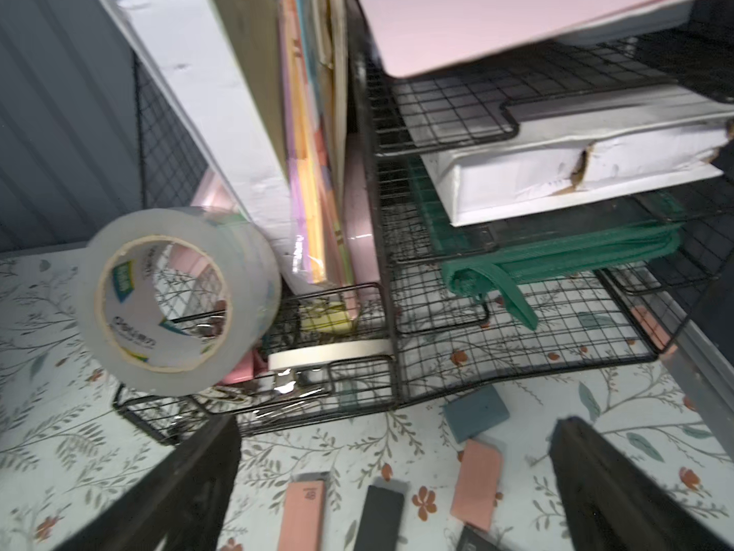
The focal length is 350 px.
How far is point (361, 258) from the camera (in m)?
0.277
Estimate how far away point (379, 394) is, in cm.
28.2
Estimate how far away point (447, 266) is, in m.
0.217
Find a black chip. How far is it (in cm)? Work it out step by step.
Pixel: (380, 517)
Edges: (361, 517), (399, 527)
Span in pixels = sqrt((399 - 361)^2 + (527 - 517)^2) = 39 px
Physical span ≈ 2.5 cm
Distance from the camera = focal length * physical span / span in pixels = 350 * 2.5 / 39 = 22.4 cm
